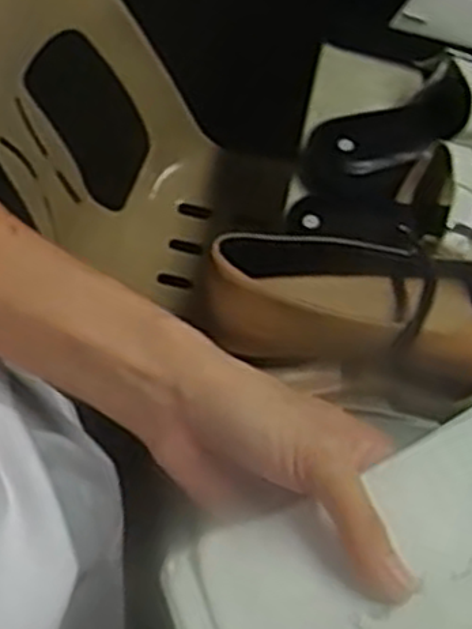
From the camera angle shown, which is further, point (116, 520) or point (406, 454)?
point (116, 520)

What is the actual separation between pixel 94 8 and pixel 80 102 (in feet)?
0.34

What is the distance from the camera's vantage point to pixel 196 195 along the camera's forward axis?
114.2 cm

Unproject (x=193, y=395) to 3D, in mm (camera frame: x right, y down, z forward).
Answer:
(-16, 31, 348)

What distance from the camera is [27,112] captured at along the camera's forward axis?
2.986 feet

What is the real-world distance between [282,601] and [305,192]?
42.1 centimetres

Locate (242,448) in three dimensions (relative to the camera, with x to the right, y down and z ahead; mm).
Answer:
(3, 50, 346)

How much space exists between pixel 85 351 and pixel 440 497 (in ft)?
0.49

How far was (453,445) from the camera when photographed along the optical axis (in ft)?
1.17

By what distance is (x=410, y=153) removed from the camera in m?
0.69

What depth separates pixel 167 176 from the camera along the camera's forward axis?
1135 mm

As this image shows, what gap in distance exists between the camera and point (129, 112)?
42.72 inches

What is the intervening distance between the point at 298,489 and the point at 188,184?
0.83m

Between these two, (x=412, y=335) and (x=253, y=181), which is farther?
(x=253, y=181)

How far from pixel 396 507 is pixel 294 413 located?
56 millimetres

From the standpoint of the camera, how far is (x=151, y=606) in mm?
582

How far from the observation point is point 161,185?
1141 mm

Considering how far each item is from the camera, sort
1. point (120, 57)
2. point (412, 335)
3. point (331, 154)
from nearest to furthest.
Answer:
point (412, 335) → point (331, 154) → point (120, 57)

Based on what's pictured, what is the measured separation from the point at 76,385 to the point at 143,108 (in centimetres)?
78.8

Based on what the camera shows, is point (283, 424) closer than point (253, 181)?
Yes

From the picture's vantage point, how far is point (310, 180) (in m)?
0.71

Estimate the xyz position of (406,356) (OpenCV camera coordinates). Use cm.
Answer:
(10.7, 2.6, 56.6)

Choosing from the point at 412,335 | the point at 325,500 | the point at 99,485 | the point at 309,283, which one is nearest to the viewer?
the point at 325,500
